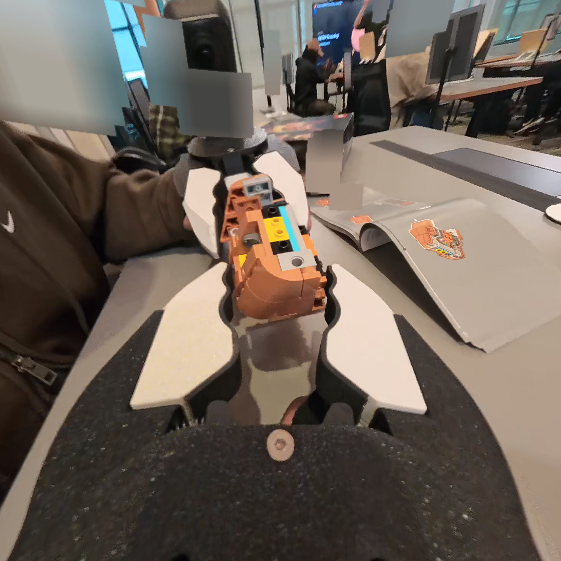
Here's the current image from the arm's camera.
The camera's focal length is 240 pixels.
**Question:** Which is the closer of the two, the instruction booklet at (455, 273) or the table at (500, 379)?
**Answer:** The table.

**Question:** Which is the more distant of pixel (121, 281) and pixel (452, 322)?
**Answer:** That would be pixel (121, 281).

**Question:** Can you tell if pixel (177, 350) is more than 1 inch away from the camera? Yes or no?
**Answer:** yes

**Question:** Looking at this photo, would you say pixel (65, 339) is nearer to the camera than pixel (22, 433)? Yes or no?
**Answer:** no

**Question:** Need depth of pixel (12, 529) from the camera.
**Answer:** Pixel (12, 529) sits about 5.5 inches away.

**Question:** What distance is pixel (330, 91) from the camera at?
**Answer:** Around 184.8 inches.

